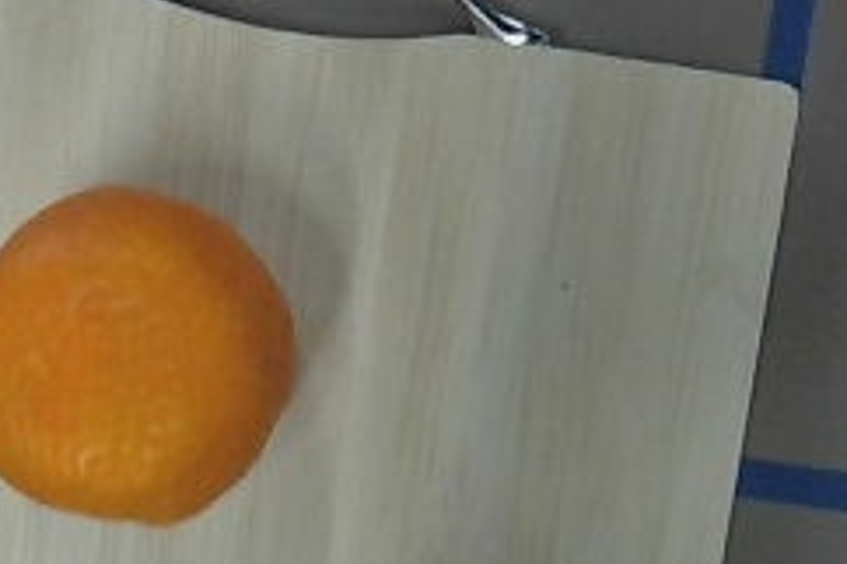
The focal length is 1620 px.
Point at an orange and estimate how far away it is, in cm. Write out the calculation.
Position in the image: (120, 352)
Edges: (50, 502), (197, 207)
Span in pixels = √((197 - 50)² + (502 - 207)²) = 330 px
Real span ≈ 6.8 cm
Distance = focal length · real span / span in pixels = 1620 · 6.8 / 330 = 33.4 cm
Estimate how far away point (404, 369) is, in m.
0.391
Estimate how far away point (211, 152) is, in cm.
38.5
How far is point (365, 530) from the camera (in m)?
0.397
